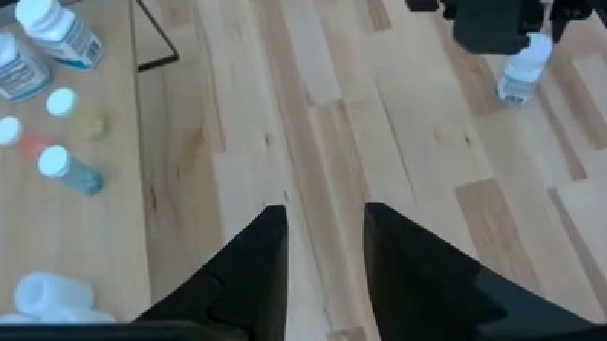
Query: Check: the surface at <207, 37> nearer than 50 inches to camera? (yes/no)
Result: Yes.
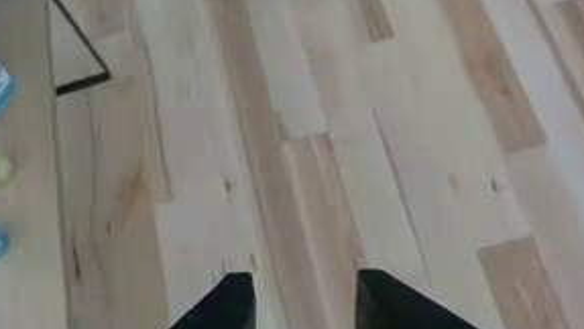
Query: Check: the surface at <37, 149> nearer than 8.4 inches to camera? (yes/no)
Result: No.
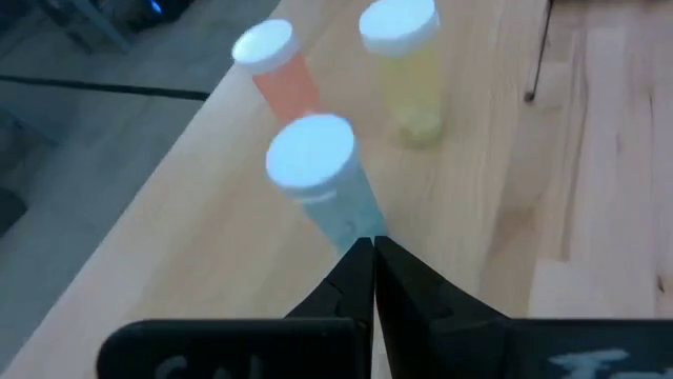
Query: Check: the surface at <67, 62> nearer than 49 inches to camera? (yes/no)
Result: No.
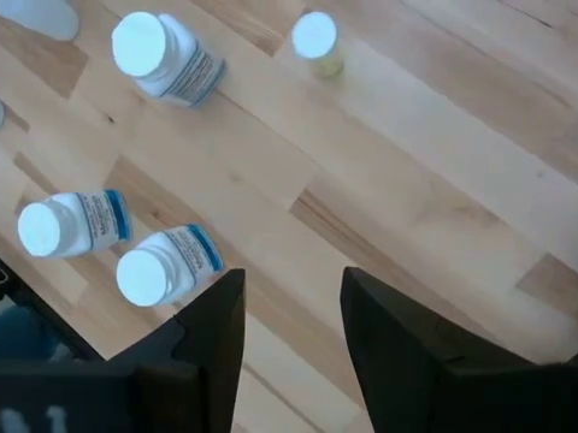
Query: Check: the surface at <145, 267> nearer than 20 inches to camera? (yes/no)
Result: Yes.
